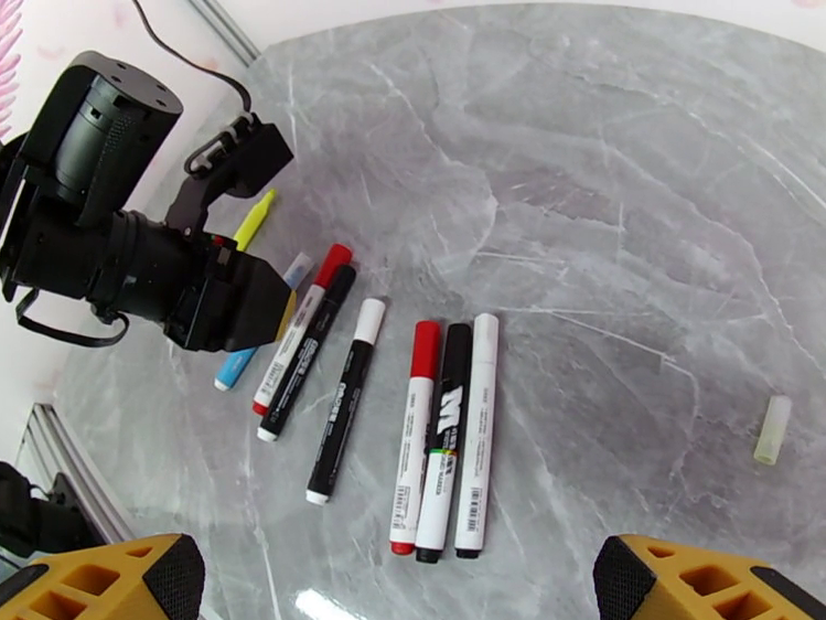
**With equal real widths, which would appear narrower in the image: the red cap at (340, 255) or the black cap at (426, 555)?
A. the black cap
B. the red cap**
B

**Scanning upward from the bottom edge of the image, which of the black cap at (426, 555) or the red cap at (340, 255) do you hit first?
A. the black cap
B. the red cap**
A

